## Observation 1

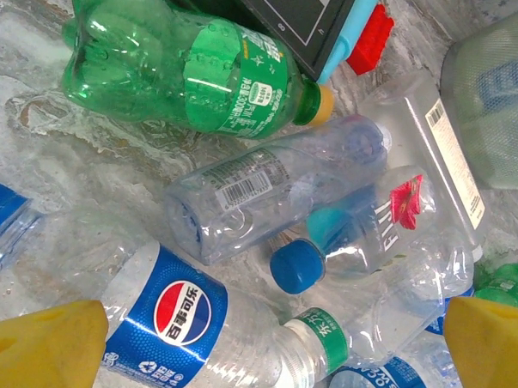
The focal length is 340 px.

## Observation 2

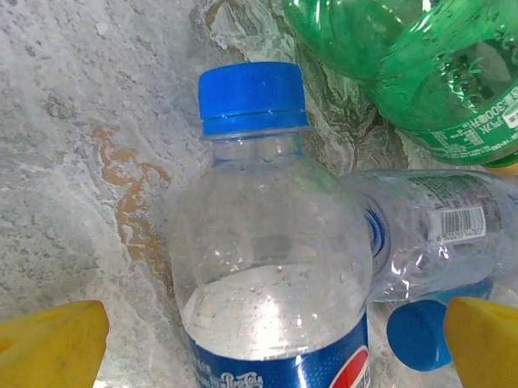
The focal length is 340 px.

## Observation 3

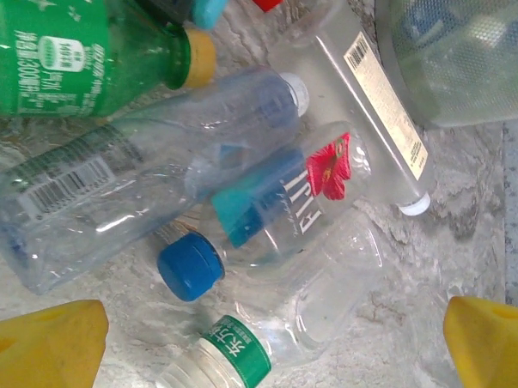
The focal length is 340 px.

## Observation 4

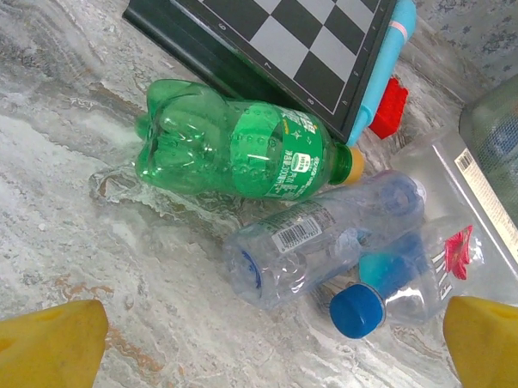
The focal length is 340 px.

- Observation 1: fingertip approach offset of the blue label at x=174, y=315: 0.035m.
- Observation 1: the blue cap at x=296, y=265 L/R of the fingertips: Right.
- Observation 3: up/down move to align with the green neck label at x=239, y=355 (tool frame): Down by 0.077m.
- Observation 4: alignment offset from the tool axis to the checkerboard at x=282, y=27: Right by 0.006m / up by 0.074m.
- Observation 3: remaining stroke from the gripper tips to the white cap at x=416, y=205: 0.210m.
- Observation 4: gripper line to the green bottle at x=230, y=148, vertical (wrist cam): Up by 0.015m.
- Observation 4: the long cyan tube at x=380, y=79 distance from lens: 0.323m.
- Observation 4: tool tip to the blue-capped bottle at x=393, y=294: 0.154m.
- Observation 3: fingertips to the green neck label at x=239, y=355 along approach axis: 0.049m.
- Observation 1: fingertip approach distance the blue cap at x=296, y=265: 0.096m.
